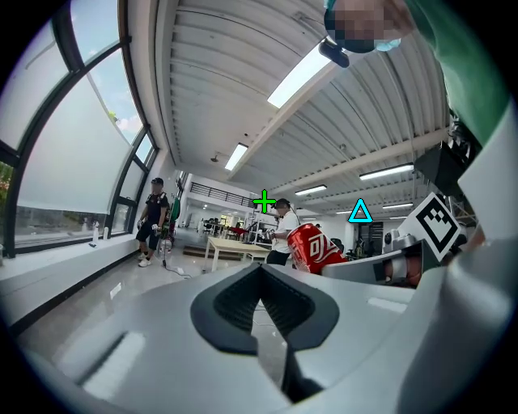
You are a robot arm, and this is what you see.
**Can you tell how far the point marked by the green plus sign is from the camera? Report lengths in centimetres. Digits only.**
495

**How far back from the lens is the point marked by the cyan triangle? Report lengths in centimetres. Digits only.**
448

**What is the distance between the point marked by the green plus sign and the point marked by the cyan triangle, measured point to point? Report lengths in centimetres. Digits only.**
431

